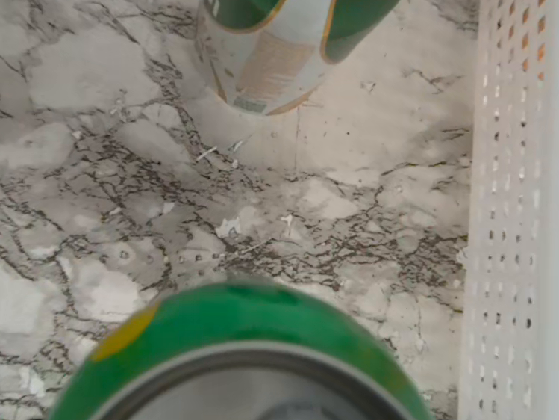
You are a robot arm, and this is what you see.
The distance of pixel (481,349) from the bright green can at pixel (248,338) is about 0.185 m.
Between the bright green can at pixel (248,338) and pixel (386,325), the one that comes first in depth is the bright green can at pixel (248,338).
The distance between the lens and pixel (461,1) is 0.273 m.
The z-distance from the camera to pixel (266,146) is 0.243 m.
